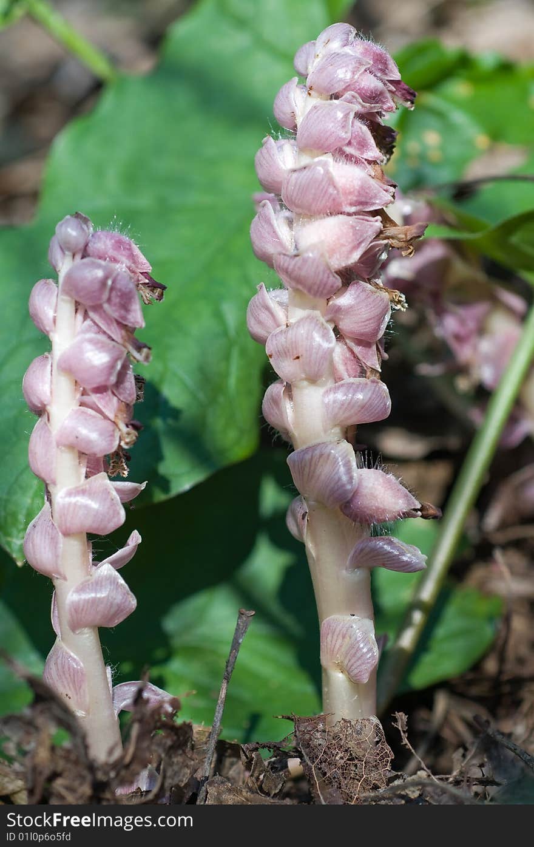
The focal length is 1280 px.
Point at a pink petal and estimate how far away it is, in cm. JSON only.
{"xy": [334, 189], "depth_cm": 21.7}
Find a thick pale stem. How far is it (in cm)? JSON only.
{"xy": [76, 549], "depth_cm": 21.9}
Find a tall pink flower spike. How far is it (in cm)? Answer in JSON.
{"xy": [334, 334], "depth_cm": 22.7}
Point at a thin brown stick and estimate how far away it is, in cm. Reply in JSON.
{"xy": [222, 699], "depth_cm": 23.2}
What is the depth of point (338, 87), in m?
0.219
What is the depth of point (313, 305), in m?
0.226
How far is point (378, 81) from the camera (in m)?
0.222
